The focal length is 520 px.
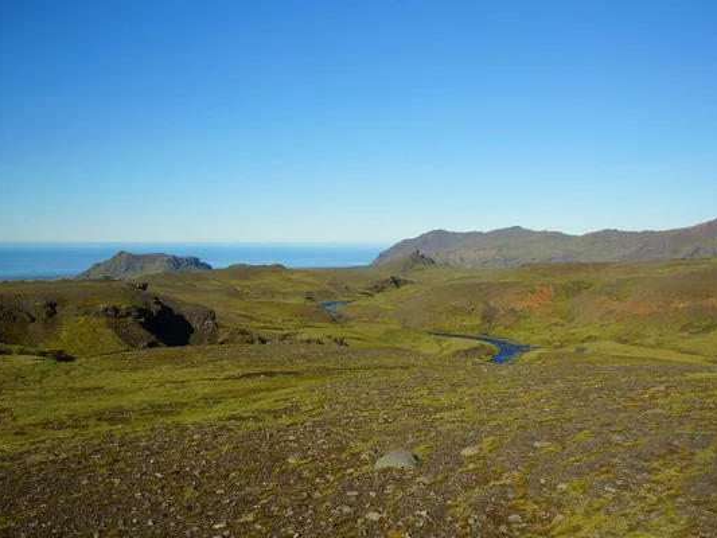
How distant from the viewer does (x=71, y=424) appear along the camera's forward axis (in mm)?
37250

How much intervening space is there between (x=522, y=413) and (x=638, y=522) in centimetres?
1643

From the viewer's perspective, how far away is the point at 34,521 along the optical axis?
19304mm

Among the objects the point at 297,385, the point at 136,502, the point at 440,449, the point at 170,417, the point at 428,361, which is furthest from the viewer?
the point at 428,361

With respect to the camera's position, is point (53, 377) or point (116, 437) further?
point (53, 377)

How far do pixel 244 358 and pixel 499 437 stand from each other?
49.1 metres

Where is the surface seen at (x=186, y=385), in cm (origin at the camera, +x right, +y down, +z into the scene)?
(-1739, 1180, 5244)

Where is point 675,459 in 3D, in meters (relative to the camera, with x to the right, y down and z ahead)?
(12.21, 7.34, 20.20)

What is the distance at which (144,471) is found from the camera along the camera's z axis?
2441 centimetres

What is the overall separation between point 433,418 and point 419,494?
516 inches

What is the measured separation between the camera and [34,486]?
23.4 meters

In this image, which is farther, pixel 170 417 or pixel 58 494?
pixel 170 417

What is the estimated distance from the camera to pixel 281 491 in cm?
2063

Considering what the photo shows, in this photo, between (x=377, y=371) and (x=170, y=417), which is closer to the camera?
(x=170, y=417)

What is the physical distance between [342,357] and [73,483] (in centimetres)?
4856

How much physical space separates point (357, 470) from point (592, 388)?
24.1 meters

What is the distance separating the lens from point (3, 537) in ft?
58.8

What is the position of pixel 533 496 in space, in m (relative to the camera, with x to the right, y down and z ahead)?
(5.93, 7.76, 17.77)

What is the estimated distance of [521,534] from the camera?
15.2 m

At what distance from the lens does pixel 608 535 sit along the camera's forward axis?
46.9ft

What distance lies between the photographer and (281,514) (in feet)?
59.7

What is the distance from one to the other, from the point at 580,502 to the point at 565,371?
121ft

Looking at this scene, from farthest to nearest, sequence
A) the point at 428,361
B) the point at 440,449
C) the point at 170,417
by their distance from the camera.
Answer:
the point at 428,361 > the point at 170,417 > the point at 440,449
